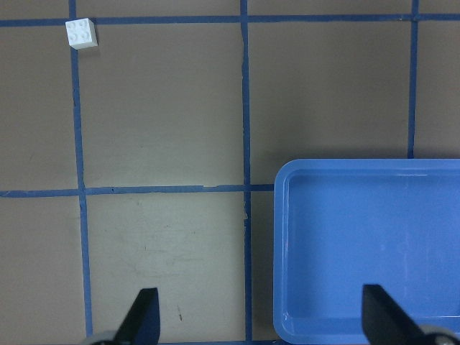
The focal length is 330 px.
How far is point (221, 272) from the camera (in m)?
0.49
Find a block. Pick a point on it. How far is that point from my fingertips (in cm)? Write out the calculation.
Where the fingertips would meet: at (257, 293), depth ≈ 16.0 cm
Block: at (80, 30), depth ≈ 44.4 cm
Ahead = object depth - fingertip depth = 44.4 - 16.0 = 28.4 cm
Right of the fingertips ≈ -21.4 cm
Down from the fingertips ≈ -24.9 cm
Straight-line distance = sqrt(ahead^2 + right^2 + down^2) = sqrt(28.4^2 + (-21.4)^2 + (-24.9)^2) = 43.4 cm
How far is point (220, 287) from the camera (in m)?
0.50
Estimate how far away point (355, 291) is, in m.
0.50
